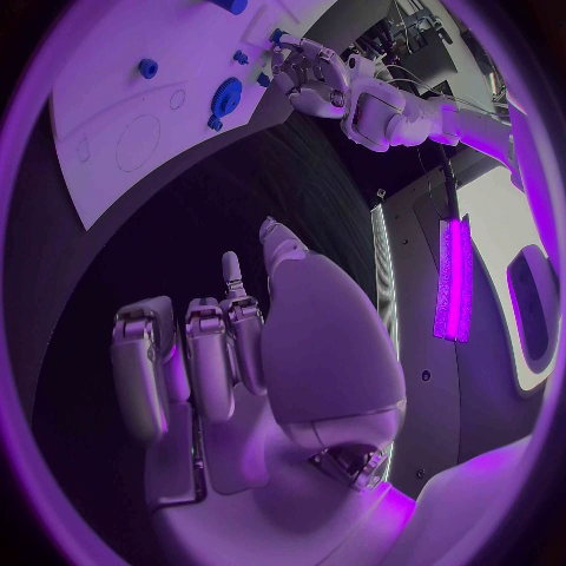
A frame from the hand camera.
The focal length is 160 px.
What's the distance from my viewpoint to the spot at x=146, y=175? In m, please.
It's roughly 0.176 metres from the lens.
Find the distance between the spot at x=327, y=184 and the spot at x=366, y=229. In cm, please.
Roughly 98.8 centimetres in a straight line.
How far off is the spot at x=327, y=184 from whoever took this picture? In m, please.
It's about 1.471 metres away.
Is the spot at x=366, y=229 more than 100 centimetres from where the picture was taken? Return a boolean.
true
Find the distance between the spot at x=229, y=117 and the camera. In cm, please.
I'd say 24.8 centimetres.
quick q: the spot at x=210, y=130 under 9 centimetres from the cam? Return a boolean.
false
